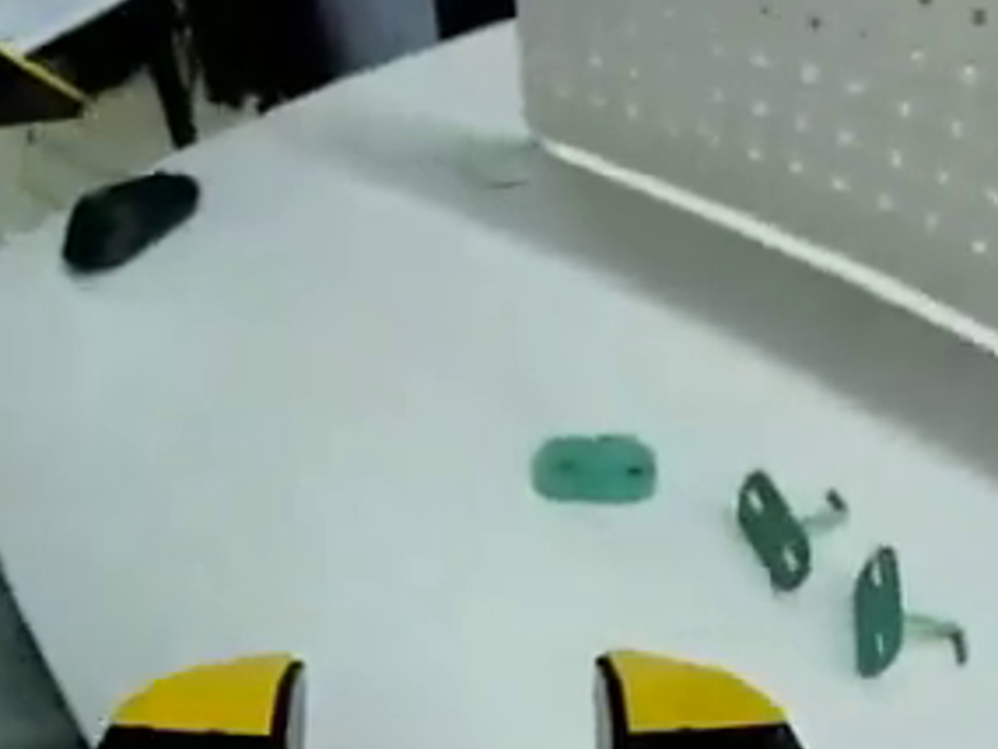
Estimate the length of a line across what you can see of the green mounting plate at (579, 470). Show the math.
True span ≈ 4.5 cm
Edges: (534, 469), (656, 469)
Span in the image = 656 − 534 = 122 px
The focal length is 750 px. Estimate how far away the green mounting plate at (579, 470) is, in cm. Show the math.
Depth = focal length × true span / span in the image = 750 × 4.5 / 122 = 27.7 cm
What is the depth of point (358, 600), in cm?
23.5
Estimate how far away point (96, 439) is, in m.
0.305
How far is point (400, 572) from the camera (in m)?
0.243
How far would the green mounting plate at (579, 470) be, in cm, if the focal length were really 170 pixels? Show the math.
Depth = focal length × true span / span in the image = 170 × 4.5 / 122 = 6.3 cm
